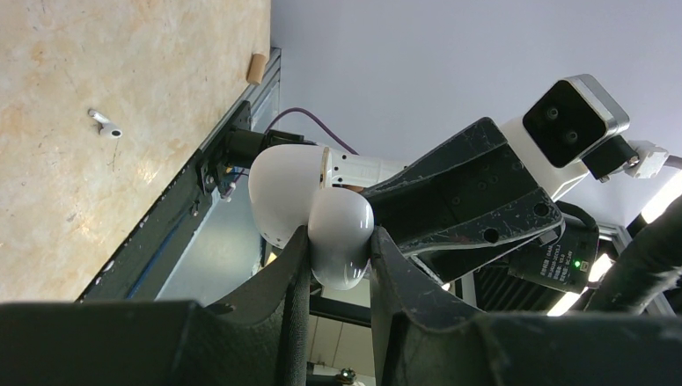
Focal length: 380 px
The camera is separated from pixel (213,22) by 0.492 metres.
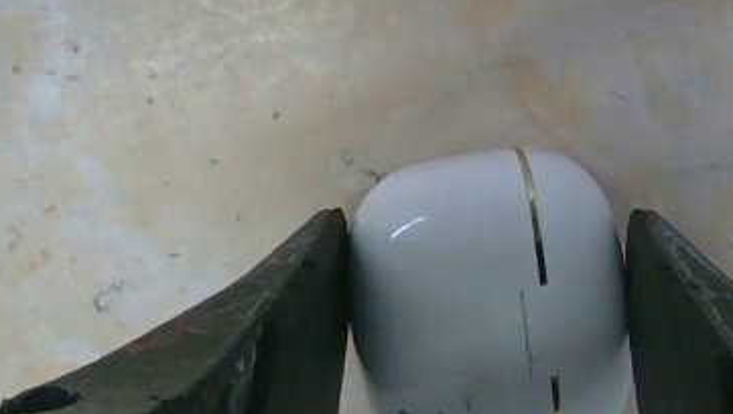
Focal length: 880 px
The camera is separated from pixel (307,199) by 0.160 metres.
